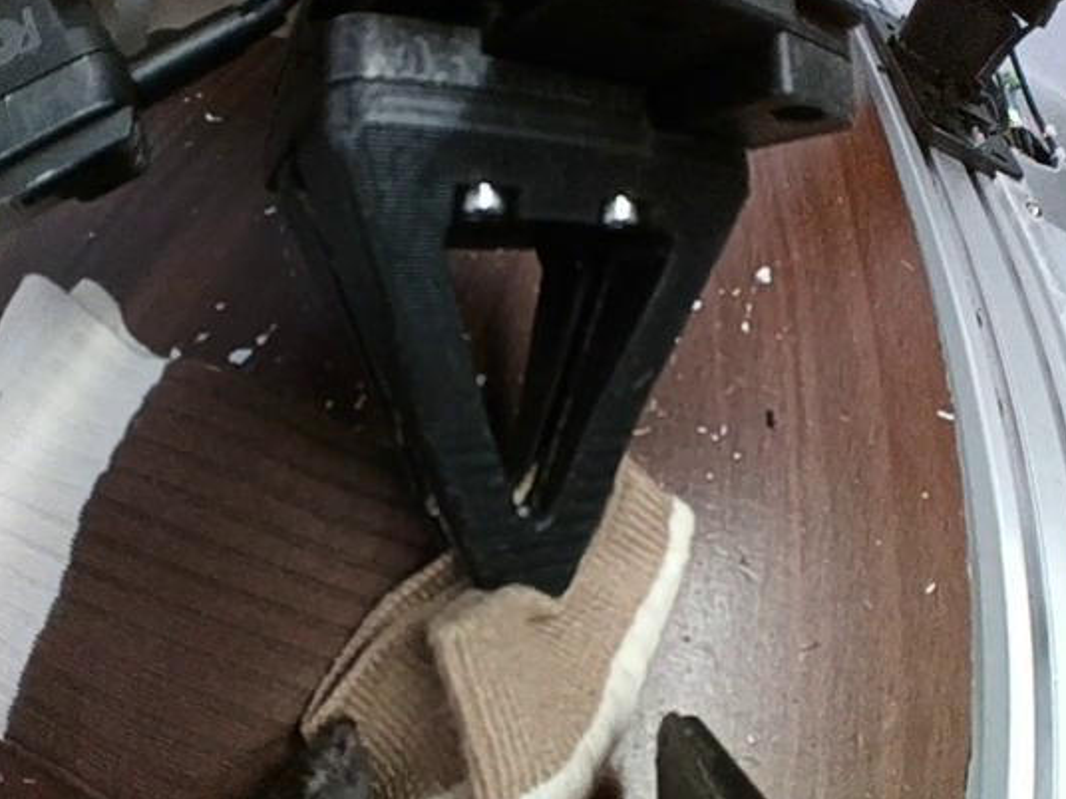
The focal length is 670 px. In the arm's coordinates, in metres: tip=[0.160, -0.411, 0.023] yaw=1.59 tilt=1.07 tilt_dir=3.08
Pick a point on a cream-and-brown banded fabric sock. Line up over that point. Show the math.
Cream-and-brown banded fabric sock: pixel (524, 676)
Where the gripper would land: (511, 747)
Error right in the image ≈ 0.001 m
Error up in the image ≈ 0.011 m
Image right, in the arm's axes = (cos(yaw), sin(yaw)) = (cos(1.59), sin(1.59)) = (-0.019, 1.000)
Image up, in the arm's axes = (-sin(yaw), cos(yaw)) = (-1.000, -0.019)
Move = error right · image right + error up · image up = 0.001 · (-0.019, 1.000) + 0.011 · (-1.000, -0.019) = (-0.011, 0.001) m
New position = tip + move = (0.160, -0.411) + (-0.011, 0.001) = (0.149, -0.410) m
Distance to move = √((-0.011)² + 0.001²) = 0.011 m
Already lined up (within 0.02 m)? 0.011 < 0.02, so yes
